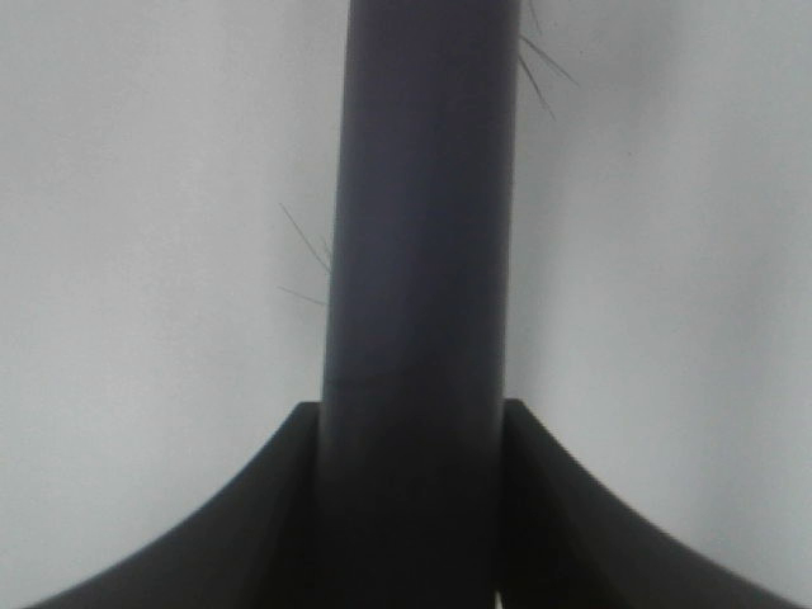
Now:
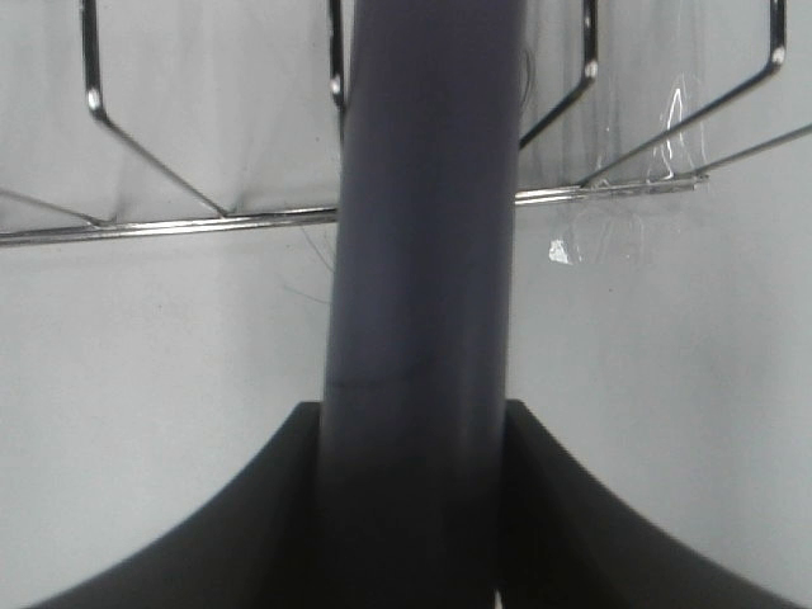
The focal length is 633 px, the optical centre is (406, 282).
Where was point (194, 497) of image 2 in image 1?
[210, 43]
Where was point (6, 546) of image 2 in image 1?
[20, 60]
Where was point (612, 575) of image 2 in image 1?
on the gripper
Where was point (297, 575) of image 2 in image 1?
on the gripper
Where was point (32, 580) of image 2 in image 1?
[44, 99]
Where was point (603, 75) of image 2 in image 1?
out of view
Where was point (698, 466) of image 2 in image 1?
[702, 91]
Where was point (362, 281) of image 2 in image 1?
moved
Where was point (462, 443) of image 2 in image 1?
moved
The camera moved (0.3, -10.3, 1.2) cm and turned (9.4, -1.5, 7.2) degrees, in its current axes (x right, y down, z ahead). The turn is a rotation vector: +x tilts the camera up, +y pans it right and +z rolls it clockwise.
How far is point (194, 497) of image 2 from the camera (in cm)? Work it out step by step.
Same point in image 1: (210, 43)
Lens distortion: small
Without the rotation = (210, 43) rotated by (-9.4, 1.5, -7.2) degrees = (215, 180)
Shift in y = 180 - 497 = -317 px
Pixels from centre = 180 - 282 = -102 px
Depth = (focal length * move down - pixels from centre * move ahead) / shift = (633 * (-10.3) - (-102) * 1.2) / (-317) = (-6519.9 - (-122.4)) / (-317) = -6397.5 / (-317) = 20.2 cm
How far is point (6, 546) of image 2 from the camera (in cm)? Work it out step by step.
Same point in image 1: (20, 60)
Lens distortion: small
Without the rotation = (20, 60) rotated by (-9.4, 1.5, -7.2) degrees = (39, 219)
Shift in y = 219 - 546 = -327 px
Pixels from centre = 219 - 282 = -63 px
Depth = (focal length * move down - pixels from centre * move ahead) / shift = (633 * (-10.3) - (-63) * 1.2) / (-327) = (-6519.9 - (-75.6)) / (-327) = -6444.3 / (-327) = 19.7 cm
